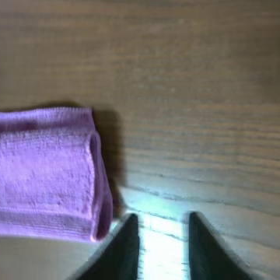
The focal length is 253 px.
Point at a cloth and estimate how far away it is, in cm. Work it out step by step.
Position in the image: (6, 175)
Endpoints: (13, 112), (13, 234)
Apparent span = 234 - 112 = 122 px
True span ≈ 12.0 cm
Depth = focal length · true span / apparent span = 253 · 12.0 / 122 = 24.9 cm
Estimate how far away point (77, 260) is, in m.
0.239
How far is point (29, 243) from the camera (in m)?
0.255
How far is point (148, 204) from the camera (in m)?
0.210
